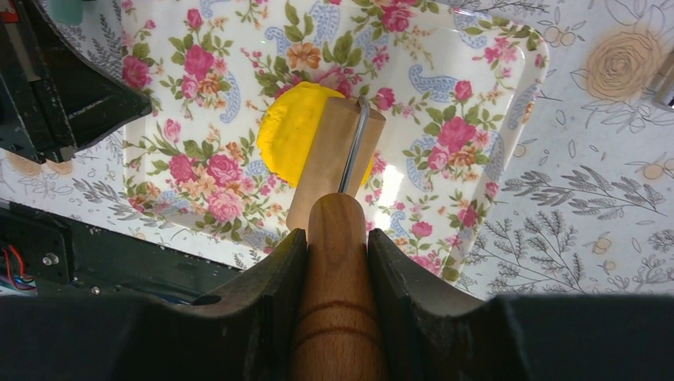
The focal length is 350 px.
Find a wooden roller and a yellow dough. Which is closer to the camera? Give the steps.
Wooden roller: at (338, 343), depth ≈ 9.1 cm
Yellow dough: at (291, 119), depth ≈ 23.8 cm
Comparison: 9.1 < 23.8
Answer: wooden roller
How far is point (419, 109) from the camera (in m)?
0.247
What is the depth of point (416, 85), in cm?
24.2
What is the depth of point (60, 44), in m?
0.199
